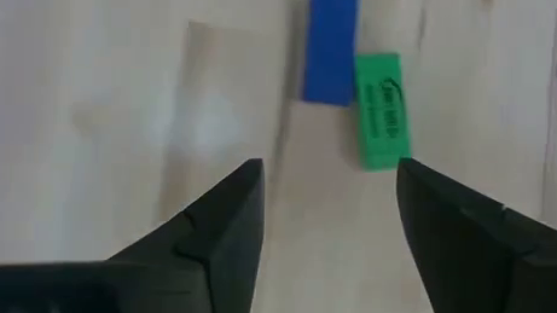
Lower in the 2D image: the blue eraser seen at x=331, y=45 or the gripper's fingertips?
The gripper's fingertips.

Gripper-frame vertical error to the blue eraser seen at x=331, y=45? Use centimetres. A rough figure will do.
2 cm up.

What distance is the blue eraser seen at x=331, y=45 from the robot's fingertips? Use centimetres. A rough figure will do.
7 cm.

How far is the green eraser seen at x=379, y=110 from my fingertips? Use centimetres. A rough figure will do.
6 cm.

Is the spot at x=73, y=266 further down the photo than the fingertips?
Yes.

